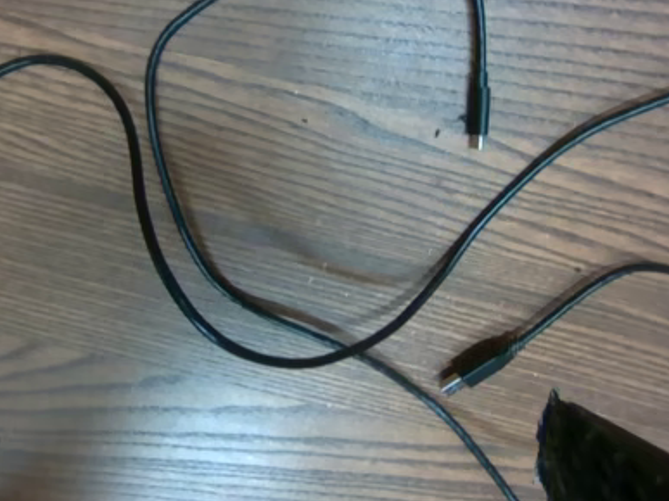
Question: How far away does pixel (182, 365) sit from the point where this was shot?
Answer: ~30.0 centimetres

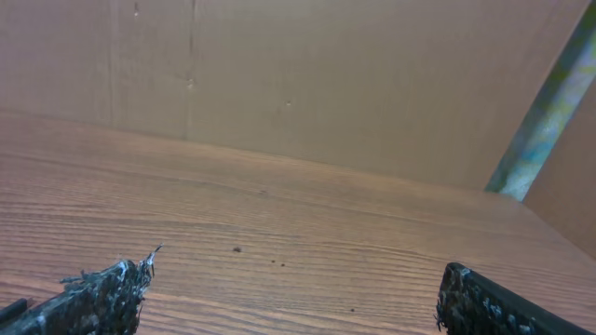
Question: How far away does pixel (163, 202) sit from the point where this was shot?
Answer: ~42.0 centimetres

